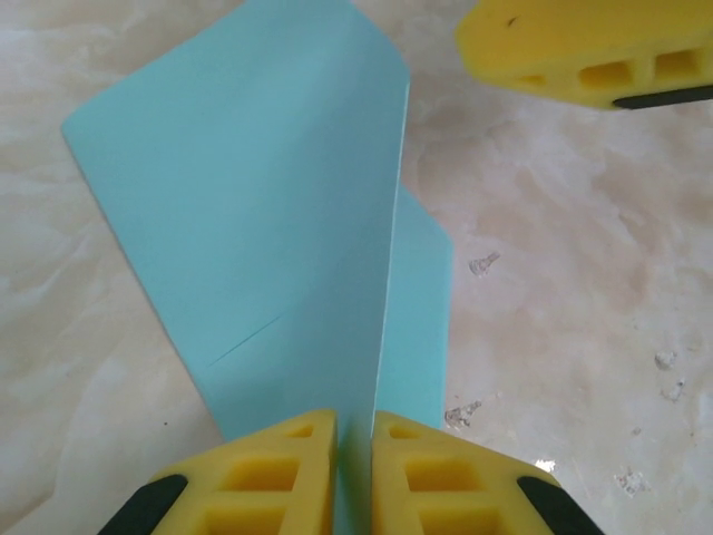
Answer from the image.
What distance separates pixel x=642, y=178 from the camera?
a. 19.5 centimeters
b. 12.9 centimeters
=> a.
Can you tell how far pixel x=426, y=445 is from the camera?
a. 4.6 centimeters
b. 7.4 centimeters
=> b.
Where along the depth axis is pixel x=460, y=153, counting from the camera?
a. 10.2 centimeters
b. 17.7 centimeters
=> b.
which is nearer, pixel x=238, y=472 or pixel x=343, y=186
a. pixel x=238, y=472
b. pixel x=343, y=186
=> a.
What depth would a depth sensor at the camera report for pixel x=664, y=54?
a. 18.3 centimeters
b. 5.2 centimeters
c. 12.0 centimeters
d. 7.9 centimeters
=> d.
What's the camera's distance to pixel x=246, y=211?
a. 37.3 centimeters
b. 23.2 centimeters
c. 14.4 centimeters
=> c.
